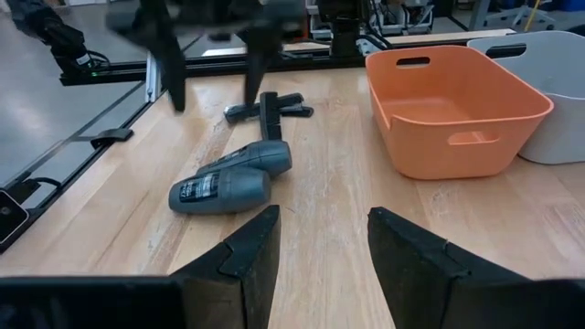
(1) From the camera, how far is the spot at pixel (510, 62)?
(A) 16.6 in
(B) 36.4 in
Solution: (A)
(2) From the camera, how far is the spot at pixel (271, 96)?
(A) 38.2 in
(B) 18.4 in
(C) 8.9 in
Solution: (B)
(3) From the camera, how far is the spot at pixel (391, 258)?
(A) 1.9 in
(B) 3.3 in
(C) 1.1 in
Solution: (B)
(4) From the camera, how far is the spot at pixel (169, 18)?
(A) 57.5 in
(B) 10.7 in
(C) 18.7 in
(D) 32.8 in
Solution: (B)
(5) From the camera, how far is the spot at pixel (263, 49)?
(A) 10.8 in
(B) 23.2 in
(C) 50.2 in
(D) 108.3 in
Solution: (A)
